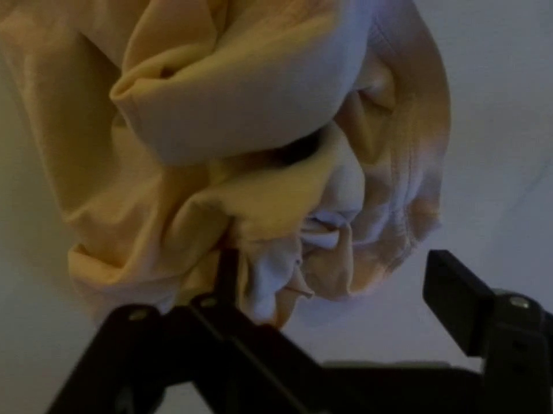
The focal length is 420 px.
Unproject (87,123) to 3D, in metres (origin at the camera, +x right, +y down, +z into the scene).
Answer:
(-0.089, -0.039, 0.195)

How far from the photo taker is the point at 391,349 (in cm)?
25.3

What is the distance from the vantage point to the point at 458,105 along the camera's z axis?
8.08 inches

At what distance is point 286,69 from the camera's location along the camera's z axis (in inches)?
5.36

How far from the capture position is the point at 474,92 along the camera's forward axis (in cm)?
20.3

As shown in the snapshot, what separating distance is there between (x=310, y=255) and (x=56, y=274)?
0.532ft

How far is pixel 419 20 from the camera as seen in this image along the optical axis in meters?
0.172

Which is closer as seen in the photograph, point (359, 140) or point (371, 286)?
point (359, 140)

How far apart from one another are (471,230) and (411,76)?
0.092 metres

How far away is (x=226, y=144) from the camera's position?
15.0 cm

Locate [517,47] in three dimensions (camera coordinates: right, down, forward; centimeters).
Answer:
(10.8, -7.2, 19.6)

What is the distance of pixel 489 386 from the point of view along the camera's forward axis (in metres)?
0.081

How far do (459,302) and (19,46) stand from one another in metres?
0.210

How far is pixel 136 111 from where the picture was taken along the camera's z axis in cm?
13.8

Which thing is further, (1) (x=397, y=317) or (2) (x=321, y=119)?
(1) (x=397, y=317)

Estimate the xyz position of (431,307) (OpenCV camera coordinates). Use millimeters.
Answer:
(57, 37, 159)

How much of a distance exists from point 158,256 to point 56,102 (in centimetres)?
8.7

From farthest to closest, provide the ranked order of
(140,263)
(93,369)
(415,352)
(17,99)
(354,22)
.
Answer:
(415,352), (17,99), (140,263), (354,22), (93,369)

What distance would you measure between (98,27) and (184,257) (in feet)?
0.336

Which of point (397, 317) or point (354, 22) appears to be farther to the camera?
point (397, 317)

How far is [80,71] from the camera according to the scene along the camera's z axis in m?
0.189

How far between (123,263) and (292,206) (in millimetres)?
88

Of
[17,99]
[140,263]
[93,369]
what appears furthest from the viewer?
[17,99]
